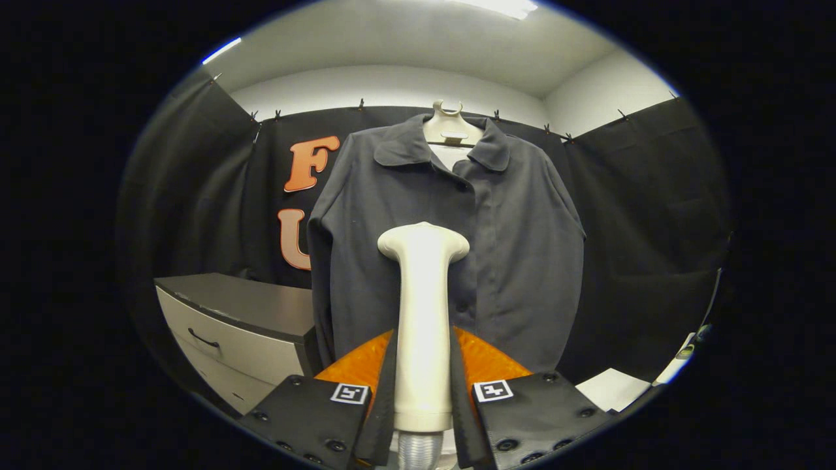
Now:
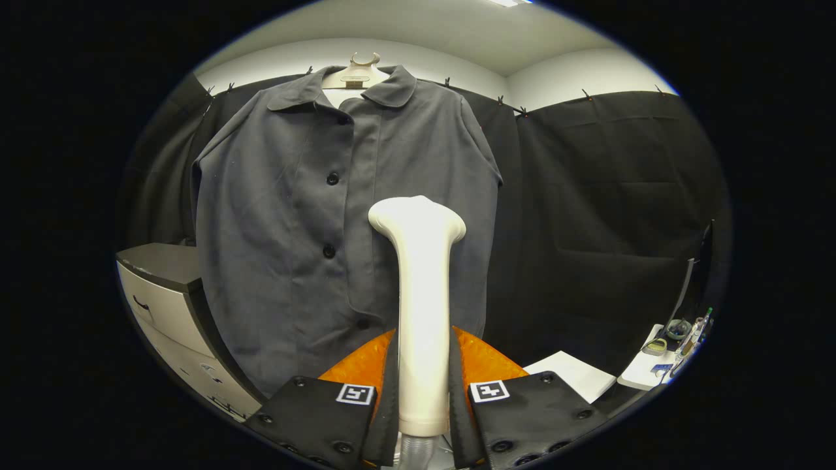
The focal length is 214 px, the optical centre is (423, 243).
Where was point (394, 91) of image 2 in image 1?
[495, 152]
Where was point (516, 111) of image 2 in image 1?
[562, 138]
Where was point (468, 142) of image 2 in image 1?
[559, 203]
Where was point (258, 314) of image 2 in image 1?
hidden
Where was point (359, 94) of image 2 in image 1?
[465, 155]
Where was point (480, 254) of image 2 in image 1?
[572, 300]
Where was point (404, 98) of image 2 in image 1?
[505, 161]
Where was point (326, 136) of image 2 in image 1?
[449, 202]
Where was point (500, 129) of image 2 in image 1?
[553, 160]
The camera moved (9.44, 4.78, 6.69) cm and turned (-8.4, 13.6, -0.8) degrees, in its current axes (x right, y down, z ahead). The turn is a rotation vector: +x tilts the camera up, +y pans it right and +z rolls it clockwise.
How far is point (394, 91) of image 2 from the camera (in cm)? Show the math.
In image 1: (495, 152)
Lens distortion: too large to triangulate
Depth by eye ≈ 24.8 cm
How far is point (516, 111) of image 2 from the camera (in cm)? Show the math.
In image 1: (562, 138)
Lens distortion: too large to triangulate
Depth by eye ≈ 120.0 cm
